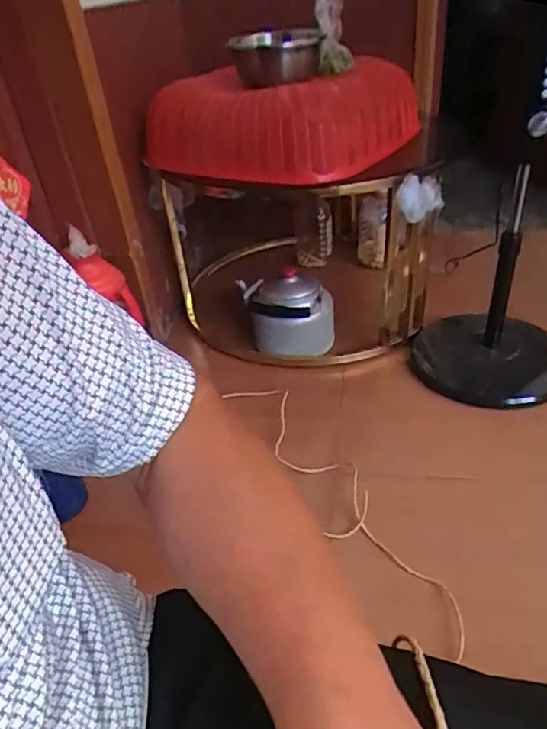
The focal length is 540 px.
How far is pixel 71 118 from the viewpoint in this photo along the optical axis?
3.440 feet

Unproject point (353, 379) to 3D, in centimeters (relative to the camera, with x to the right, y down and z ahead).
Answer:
(19.7, 3.6, 132.0)

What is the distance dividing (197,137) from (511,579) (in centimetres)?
97.2

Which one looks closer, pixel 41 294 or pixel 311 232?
pixel 41 294

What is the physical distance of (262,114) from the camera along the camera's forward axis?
1.022 m

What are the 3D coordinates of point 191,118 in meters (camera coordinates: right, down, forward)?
(-0.157, -0.468, 1.034)

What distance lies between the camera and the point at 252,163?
1069mm

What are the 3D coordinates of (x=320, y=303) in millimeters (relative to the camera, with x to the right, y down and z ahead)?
(110, -145, 1276)

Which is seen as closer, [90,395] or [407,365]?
[90,395]

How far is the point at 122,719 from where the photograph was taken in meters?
0.313

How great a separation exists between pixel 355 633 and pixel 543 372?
1242 mm

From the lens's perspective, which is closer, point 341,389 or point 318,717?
point 318,717

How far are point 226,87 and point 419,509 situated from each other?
93.8 cm

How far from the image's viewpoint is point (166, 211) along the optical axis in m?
1.353

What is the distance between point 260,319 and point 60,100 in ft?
1.970

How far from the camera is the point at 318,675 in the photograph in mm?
230

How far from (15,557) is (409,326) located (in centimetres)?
127.3

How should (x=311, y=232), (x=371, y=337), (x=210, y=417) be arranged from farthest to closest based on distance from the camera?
1. (x=311, y=232)
2. (x=371, y=337)
3. (x=210, y=417)

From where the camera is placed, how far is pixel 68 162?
43.10 inches

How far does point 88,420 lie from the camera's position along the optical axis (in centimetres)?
27.2

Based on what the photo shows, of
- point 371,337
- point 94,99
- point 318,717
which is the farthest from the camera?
point 371,337

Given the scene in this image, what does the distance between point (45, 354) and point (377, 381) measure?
3.615 ft

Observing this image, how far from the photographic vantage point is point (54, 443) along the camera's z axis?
280 mm
